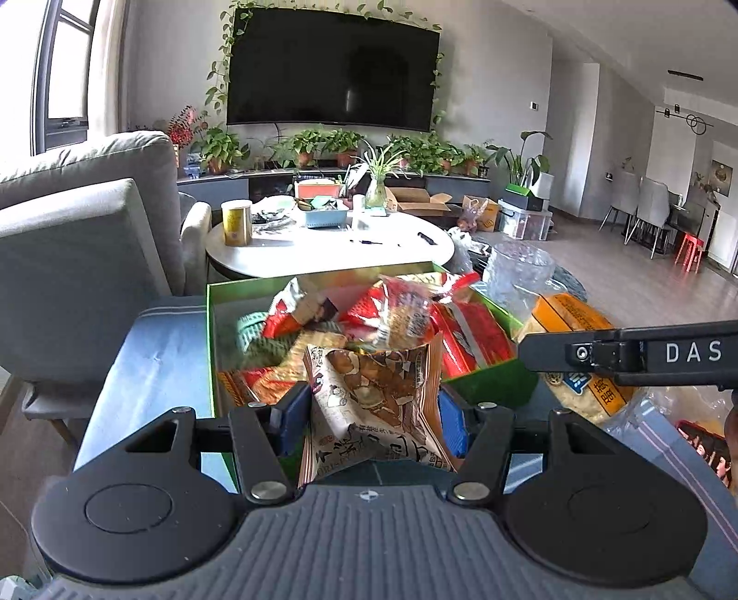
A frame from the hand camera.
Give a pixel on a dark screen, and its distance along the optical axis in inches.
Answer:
column 331, row 69, 77.6 inches
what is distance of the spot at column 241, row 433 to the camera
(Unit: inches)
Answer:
3.3 inches
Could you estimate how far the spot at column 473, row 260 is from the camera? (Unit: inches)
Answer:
41.5 inches
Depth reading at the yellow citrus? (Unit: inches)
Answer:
I can't spot any yellow citrus.
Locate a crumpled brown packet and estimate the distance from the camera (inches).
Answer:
column 369, row 405, 5.4 inches
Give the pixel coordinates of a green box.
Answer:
column 489, row 383
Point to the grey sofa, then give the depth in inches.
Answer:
column 83, row 240, 12.9 inches
